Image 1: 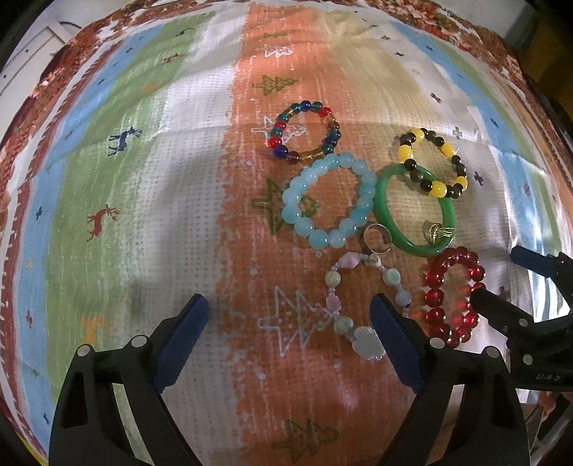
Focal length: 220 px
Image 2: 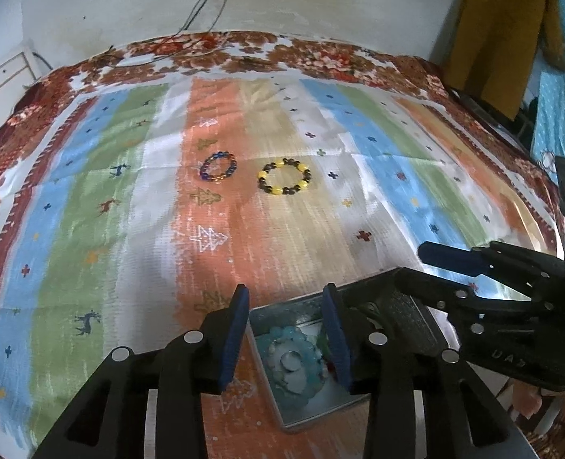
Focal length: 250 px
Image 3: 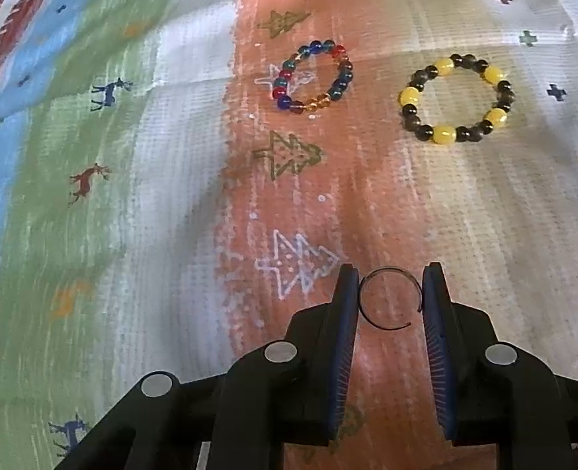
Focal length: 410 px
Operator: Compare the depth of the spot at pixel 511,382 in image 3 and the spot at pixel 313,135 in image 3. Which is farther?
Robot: The spot at pixel 313,135 in image 3
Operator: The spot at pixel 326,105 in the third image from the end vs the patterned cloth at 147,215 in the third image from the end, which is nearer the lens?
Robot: The patterned cloth at 147,215 in the third image from the end
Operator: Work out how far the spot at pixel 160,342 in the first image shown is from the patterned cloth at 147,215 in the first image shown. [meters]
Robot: 0.095 m
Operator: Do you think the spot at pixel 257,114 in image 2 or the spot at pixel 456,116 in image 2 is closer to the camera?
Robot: The spot at pixel 257,114 in image 2
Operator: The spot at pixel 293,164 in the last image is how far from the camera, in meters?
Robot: 0.237 m
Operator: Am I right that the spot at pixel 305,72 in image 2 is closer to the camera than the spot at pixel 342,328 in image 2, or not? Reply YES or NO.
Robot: NO
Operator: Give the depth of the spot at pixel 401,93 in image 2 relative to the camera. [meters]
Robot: 0.789 m
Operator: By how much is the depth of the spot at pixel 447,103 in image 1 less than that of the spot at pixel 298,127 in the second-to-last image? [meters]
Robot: 0.265 m
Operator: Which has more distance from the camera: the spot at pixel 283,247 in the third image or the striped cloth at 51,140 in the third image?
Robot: The striped cloth at 51,140 in the third image
